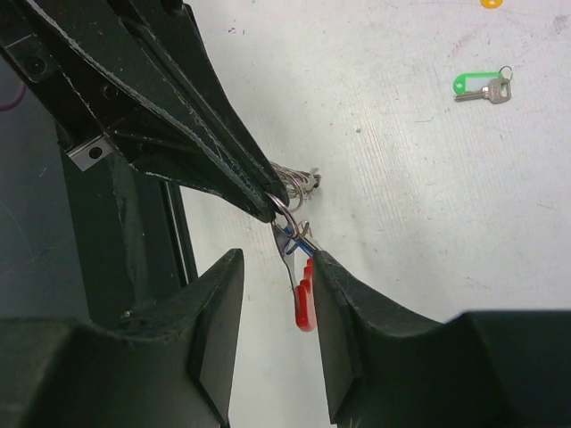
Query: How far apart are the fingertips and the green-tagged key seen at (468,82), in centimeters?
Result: 32.9 centimeters.
